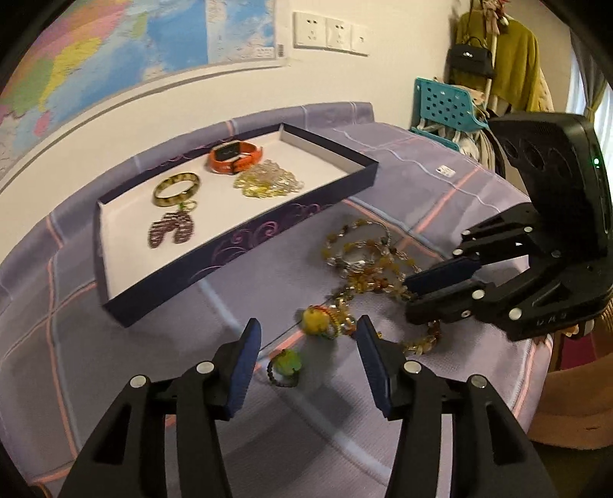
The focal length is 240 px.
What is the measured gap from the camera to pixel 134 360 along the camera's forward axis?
0.394ft

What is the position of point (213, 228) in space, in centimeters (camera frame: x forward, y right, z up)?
(20.5, -8.8, 3.3)

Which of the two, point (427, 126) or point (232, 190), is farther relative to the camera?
point (427, 126)

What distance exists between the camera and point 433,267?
0.148 metres

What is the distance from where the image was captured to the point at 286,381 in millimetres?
123

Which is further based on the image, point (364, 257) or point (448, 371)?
point (364, 257)

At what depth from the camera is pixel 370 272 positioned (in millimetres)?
175

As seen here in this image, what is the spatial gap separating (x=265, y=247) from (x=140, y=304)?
0.111 meters

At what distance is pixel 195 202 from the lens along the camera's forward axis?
22.8 centimetres

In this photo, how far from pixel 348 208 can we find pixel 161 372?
21.9 cm

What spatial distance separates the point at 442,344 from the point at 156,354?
0.195 metres

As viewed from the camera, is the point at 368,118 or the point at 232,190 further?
the point at 368,118

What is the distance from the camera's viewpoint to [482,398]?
0.051 m

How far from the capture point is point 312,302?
160mm

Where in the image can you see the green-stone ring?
[286, 366]

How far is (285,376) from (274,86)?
47.2 cm

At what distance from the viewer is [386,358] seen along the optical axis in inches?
3.25

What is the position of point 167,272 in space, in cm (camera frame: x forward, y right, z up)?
(14.1, -9.6, -0.5)
